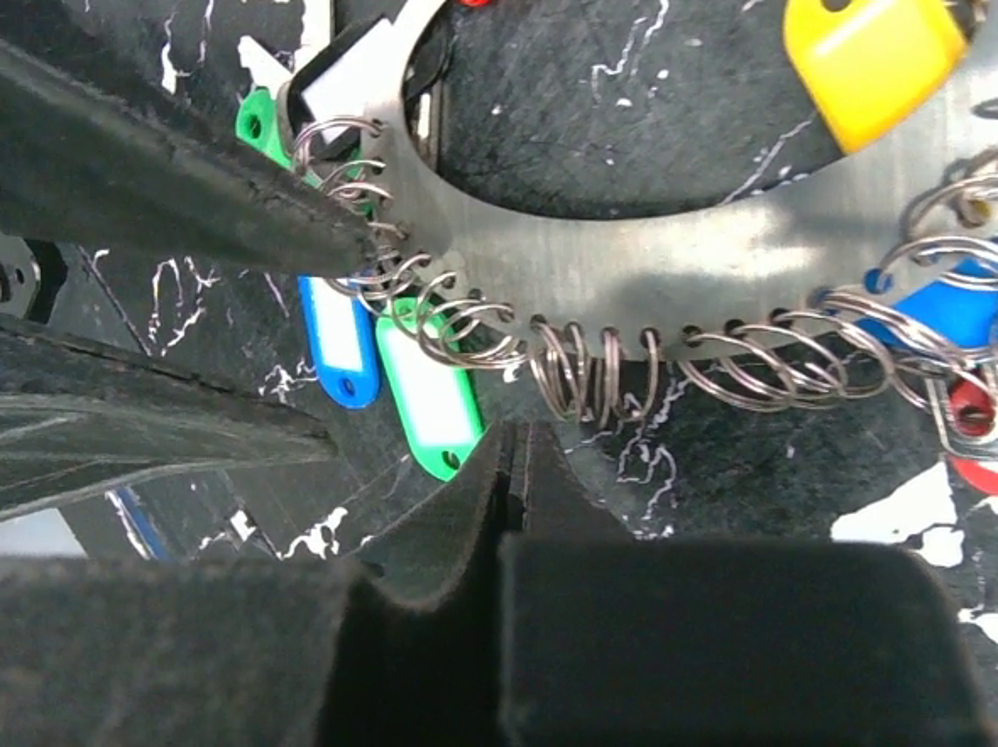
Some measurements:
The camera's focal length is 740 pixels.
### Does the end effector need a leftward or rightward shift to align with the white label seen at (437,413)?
left

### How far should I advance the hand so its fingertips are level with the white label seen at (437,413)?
2cm

